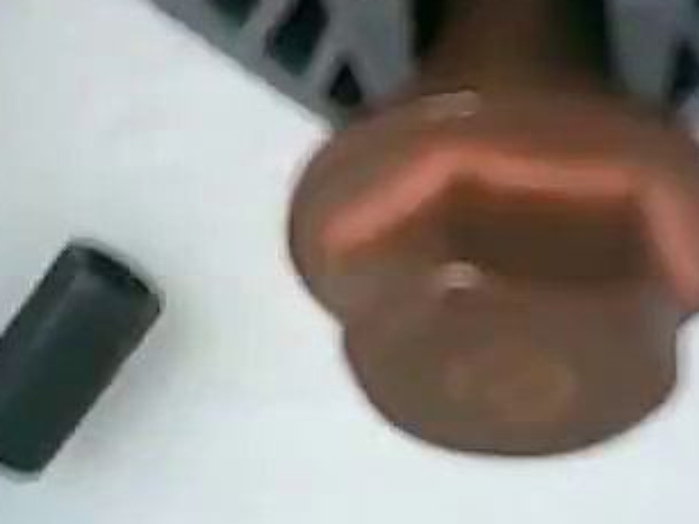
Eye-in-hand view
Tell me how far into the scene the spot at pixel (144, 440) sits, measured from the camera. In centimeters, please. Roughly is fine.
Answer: 34
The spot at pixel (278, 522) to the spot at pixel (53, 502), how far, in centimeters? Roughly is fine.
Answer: 7
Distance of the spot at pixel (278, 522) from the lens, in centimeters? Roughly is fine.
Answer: 33
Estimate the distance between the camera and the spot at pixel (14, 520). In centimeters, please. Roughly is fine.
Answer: 32
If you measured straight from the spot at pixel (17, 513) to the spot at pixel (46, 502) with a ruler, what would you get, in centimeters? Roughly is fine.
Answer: 1
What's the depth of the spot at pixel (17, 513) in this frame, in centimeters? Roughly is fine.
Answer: 32
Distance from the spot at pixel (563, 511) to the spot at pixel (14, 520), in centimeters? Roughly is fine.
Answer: 18
